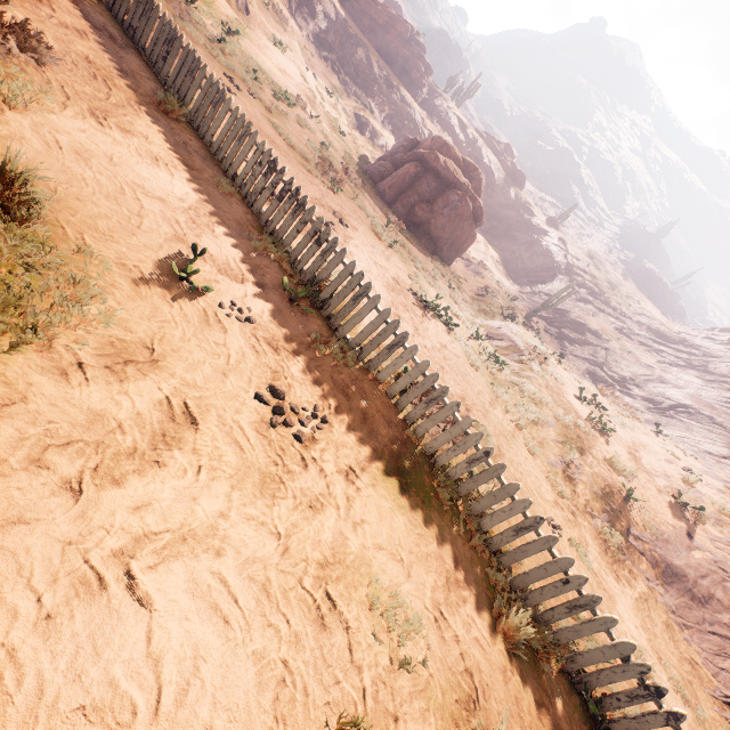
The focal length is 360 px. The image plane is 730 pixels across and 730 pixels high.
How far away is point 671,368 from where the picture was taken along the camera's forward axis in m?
37.2

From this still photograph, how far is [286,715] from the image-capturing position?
212 cm

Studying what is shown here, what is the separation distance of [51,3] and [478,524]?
1094 centimetres

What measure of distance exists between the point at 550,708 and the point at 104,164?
801cm

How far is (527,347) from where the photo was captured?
1424 cm

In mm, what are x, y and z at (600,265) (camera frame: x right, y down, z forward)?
(38013, -16107, 58906)

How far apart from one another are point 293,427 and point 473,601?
9.11 feet

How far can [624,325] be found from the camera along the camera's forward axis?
141ft

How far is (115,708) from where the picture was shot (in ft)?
5.49

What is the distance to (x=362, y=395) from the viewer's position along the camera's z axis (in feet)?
17.3

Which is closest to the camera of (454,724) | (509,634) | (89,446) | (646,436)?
(89,446)

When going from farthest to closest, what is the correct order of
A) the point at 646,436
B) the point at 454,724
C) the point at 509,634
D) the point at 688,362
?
the point at 688,362, the point at 646,436, the point at 509,634, the point at 454,724

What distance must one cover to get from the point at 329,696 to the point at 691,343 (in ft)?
185

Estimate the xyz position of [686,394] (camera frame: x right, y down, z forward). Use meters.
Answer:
(26.87, 2.43, 30.55)

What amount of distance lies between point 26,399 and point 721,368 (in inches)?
2097

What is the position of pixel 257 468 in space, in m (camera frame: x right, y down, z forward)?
(-0.99, 0.95, 3.35)

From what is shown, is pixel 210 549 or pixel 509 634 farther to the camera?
pixel 509 634

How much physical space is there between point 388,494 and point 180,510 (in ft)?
7.73

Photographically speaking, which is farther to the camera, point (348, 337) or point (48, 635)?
point (348, 337)

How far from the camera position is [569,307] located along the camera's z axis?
41875 mm

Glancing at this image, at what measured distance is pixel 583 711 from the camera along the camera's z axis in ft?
13.9

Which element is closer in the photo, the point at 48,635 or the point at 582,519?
the point at 48,635

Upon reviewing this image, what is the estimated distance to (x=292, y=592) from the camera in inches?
105
